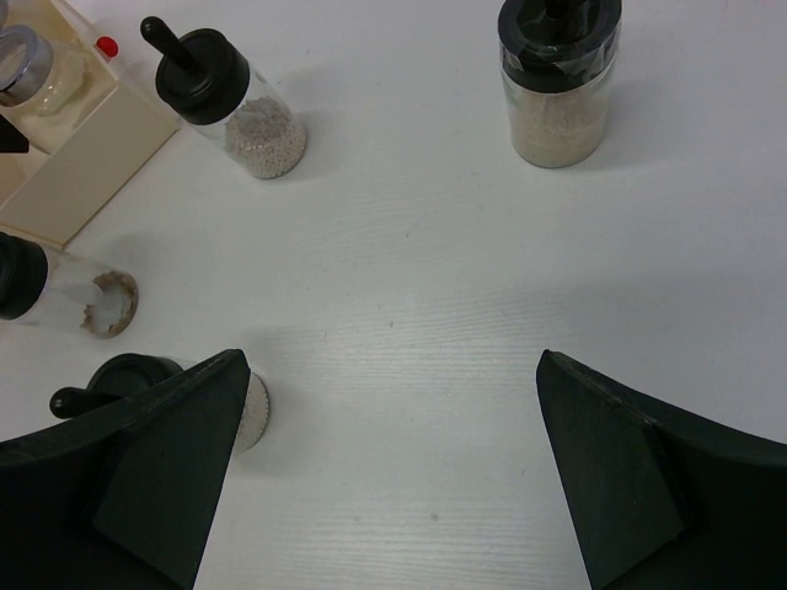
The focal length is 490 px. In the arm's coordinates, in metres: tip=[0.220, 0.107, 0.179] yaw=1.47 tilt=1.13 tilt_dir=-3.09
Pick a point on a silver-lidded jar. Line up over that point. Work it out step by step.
Silver-lidded jar: pixel (31, 66)
Going straight down, the gripper lands at: (478, 389)
Offset right in the picture ≈ -0.333 m
Offset up in the picture ≈ 0.257 m
Picture right, in the arm's axes = (cos(yaw), sin(yaw)) = (cos(1.47), sin(1.47)) = (0.101, 0.995)
Picture up, in the arm's axes = (-sin(yaw), cos(yaw)) = (-0.995, 0.101)
Move = offset right × picture right + offset up × picture up = -0.333 × (0.101, 0.995) + 0.257 × (-0.995, 0.101) = (-0.289, -0.305) m
New position = tip + move = (0.220, 0.107) + (-0.289, -0.305) = (-0.069, -0.198) m
Distance to move = √((-0.289)² + (-0.305)²) = 0.420 m
Lined up before moving (within 0.02 m)? 0.420 ≥ 0.02, so no
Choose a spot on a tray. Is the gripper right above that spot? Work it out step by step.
Tray: pixel (74, 159)
Going straight down, the gripper lands at: (478, 389)
Offset right in the picture ≈ -0.333 m
Offset up in the picture ≈ 0.200 m
Picture right, in the arm's axes = (cos(yaw), sin(yaw)) = (cos(1.47), sin(1.47)) = (0.101, 0.995)
Picture up, in the arm's axes = (-sin(yaw), cos(yaw)) = (-0.995, 0.101)
Move = offset right × picture right + offset up × picture up = -0.333 × (0.101, 0.995) + 0.200 × (-0.995, 0.101) = (-0.233, -0.311) m
New position = tip + move = (0.220, 0.107) + (-0.233, -0.311) = (-0.013, -0.204) m
Distance to move = √((-0.233)² + (-0.311)²) = 0.389 m
Lined up (within 0.02 m)? 0.389 ≥ 0.02, so no
